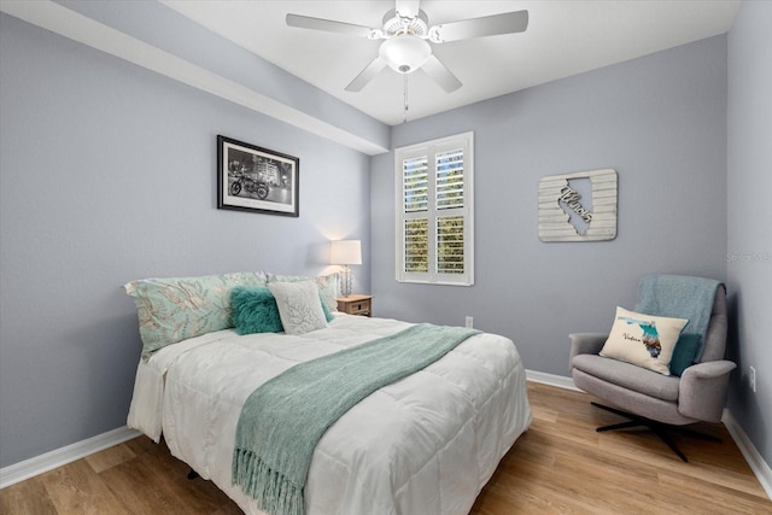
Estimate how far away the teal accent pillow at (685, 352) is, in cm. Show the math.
Edge pixels: (692, 333), (677, 377)
Actual span ≈ 30.9 cm
Span in pixels = sqrt((692 - 677)^2 + (377 - 333)^2) = 46 px
Focal length ≈ 340 px
Depth = focal length * actual span / span in pixels = 340 * 30.9 / 46 = 228.4 cm
